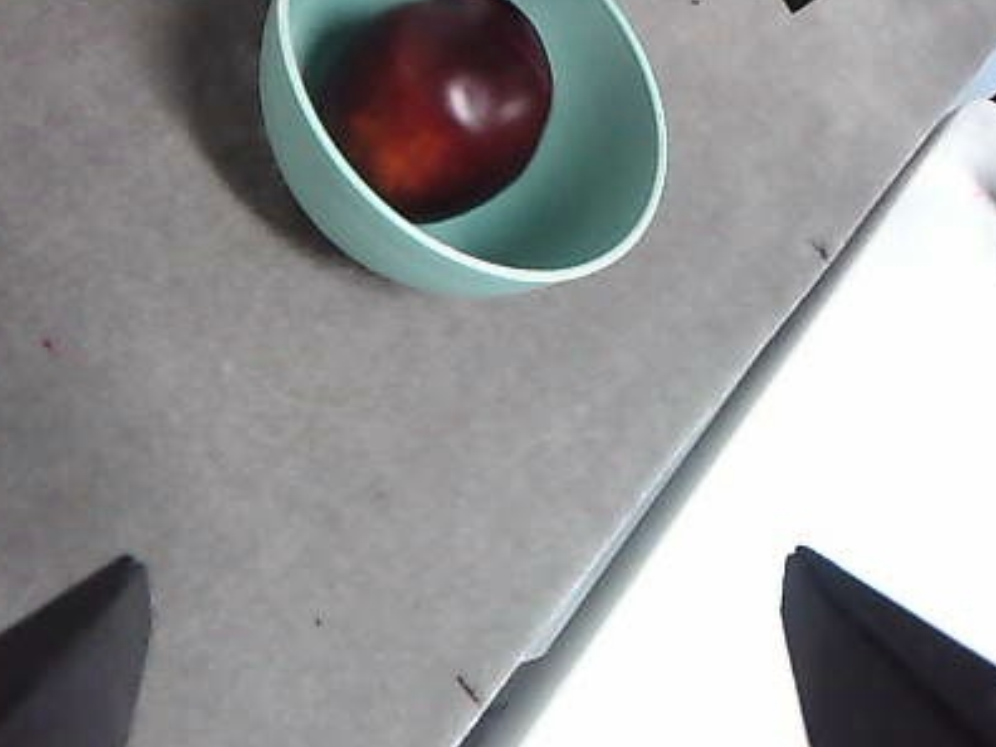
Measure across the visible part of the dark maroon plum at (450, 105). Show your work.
Physical span: about 5.8 cm
Edges: (381, 14), (510, 185)
Span in the image = sqrt((510 - 381)^2 + (185 - 14)^2) = 214 px
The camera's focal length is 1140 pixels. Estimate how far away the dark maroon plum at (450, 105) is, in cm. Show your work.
Distance from the camera = focal length * physical span / span in the image = 1140 * 5.8 / 214 = 30.9 cm
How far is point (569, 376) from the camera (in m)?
0.357
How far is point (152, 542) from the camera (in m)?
0.281
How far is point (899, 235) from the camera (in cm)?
45.3
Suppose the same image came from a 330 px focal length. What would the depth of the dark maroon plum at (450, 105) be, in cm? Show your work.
Distance from the camera = focal length * physical span / span in the image = 330 * 5.8 / 214 = 8.9 cm
